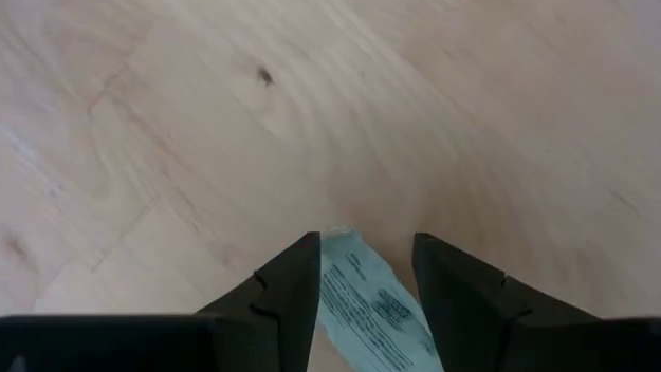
As far as I can tell, the spot at pixel (380, 30) is 84 mm from the camera.
From the lens, the spot at pixel (161, 239) is about 103 mm away.
From the spot at pixel (33, 252) to the spot at pixel (161, 239) it is 50 mm.
